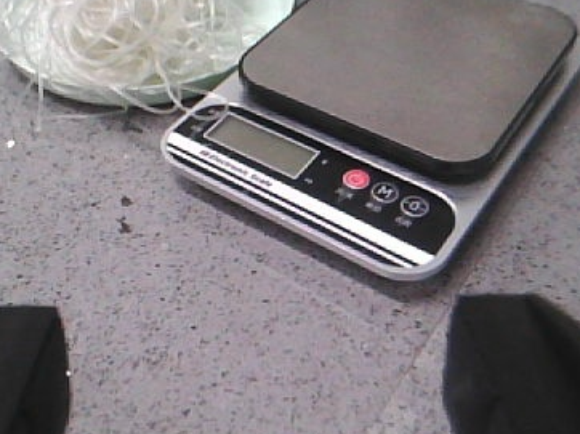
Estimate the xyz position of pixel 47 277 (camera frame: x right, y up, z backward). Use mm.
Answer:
(-109, -27, -354)

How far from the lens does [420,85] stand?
398mm

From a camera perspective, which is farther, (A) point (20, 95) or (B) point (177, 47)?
(A) point (20, 95)

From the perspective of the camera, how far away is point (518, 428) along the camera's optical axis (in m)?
0.088

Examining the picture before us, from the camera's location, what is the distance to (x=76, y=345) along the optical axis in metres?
0.331

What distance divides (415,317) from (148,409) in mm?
118

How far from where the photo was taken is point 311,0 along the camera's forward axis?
0.448 metres

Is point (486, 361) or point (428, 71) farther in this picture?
point (428, 71)

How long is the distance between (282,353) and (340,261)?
56 millimetres

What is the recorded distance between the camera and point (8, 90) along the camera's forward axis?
17.59 inches

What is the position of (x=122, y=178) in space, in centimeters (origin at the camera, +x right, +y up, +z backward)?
(-8.6, 1.9, -39.9)

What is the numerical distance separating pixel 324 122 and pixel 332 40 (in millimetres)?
61

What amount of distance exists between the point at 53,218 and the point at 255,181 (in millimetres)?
101

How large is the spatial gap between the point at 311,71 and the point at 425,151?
3.10 inches

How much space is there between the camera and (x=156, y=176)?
1.315ft

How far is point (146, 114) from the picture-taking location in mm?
434

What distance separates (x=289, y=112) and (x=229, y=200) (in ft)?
0.178

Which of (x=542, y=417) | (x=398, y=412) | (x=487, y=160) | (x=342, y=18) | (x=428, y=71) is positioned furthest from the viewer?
(x=342, y=18)

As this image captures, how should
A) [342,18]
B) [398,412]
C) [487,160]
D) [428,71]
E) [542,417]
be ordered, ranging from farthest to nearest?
1. [342,18]
2. [428,71]
3. [487,160]
4. [398,412]
5. [542,417]

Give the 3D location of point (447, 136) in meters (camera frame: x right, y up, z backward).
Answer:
(0.073, 0.038, -0.371)

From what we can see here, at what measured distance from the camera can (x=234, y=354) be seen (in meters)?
0.330

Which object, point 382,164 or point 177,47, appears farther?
point 177,47

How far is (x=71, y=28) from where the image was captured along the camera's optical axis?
39.1cm
